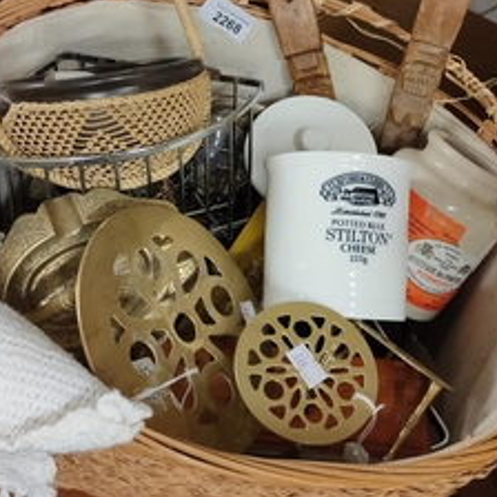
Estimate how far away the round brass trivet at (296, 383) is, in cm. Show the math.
Edges: (305, 302), (305, 446)
Physical size: about 10.3 cm
Size in the image = 446 - 302 = 144 px
Focal length: about 890 px
Distance = focal length * physical size / size in the image = 890 * 10.3 / 144 = 63.7 cm
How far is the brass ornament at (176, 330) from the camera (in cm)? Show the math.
Edges: (165, 204), (165, 436)
Physical size: about 17.0 cm
Size in the image = 436 - 204 = 232 px
Distance = focal length * physical size / size in the image = 890 * 17.0 / 232 = 65.2 cm
